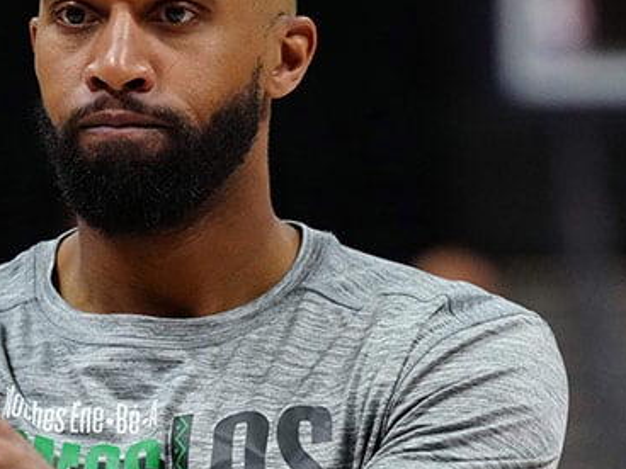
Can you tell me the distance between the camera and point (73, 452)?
607 cm

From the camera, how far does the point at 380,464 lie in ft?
19.0

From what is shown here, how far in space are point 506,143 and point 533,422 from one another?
2505cm

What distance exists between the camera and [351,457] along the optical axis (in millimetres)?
5990

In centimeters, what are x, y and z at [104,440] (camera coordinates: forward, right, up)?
(609, -24, -24)

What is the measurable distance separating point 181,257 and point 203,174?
19 cm

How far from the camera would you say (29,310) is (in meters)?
6.43

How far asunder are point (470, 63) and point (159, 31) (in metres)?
15.5

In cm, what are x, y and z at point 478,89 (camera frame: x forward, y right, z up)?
(2078, 66, 58)

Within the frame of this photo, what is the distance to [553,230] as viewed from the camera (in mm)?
30899

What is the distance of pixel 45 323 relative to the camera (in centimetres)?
638

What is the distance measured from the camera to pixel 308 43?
21.2ft

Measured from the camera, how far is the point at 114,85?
19.6ft

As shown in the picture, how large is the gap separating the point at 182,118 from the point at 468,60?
53.4 feet

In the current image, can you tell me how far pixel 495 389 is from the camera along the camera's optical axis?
19.2ft

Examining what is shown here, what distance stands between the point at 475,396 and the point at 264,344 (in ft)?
1.41

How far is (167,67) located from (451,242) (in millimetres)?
22975

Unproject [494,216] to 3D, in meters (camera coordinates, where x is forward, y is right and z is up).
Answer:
(30.77, 1.06, 0.10)
